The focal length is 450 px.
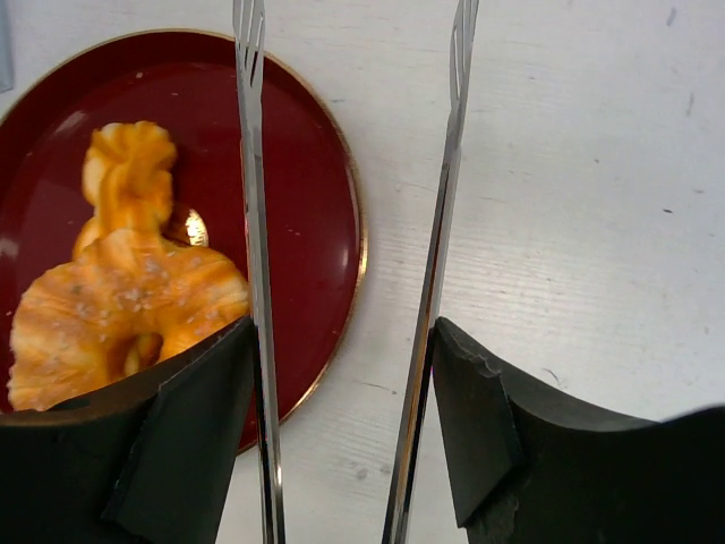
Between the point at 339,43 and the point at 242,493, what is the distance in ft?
1.037

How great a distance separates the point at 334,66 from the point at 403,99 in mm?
56

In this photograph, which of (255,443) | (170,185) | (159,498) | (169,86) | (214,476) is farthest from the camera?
(169,86)

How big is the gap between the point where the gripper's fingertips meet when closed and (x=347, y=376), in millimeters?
146

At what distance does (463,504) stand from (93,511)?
7.8 centimetres

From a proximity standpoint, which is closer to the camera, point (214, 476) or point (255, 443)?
point (214, 476)

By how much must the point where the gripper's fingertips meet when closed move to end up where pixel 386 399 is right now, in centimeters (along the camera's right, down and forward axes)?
(2.2, 6.0, 13.3)

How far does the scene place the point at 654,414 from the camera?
0.257m

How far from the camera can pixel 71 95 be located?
332mm

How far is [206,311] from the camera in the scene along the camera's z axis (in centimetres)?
25.9

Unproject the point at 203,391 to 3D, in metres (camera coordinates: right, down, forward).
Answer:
(-0.036, 0.025, 0.100)

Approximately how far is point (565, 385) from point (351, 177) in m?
0.183

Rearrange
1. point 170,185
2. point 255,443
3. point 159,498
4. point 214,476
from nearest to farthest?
point 159,498 → point 214,476 → point 255,443 → point 170,185

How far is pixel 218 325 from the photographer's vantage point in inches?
10.26

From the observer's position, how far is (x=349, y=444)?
283 millimetres

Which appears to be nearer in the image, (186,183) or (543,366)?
(543,366)

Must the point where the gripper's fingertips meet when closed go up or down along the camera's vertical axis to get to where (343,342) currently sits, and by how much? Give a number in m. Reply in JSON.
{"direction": "down", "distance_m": 0.025}

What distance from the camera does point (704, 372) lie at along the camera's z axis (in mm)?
255

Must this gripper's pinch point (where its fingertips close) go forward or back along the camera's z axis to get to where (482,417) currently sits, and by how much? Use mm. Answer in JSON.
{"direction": "back", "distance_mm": 60}

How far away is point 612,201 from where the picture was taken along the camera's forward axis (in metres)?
0.274

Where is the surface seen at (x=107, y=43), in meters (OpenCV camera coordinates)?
(-0.182, -0.167, 0.311)

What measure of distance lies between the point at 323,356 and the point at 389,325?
4.6 centimetres

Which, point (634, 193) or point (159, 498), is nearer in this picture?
point (159, 498)

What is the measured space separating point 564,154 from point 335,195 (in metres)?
0.149

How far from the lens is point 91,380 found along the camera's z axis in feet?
0.818

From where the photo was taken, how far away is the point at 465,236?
0.286 meters

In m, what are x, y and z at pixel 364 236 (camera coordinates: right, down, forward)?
(0.001, -0.025, 0.268)
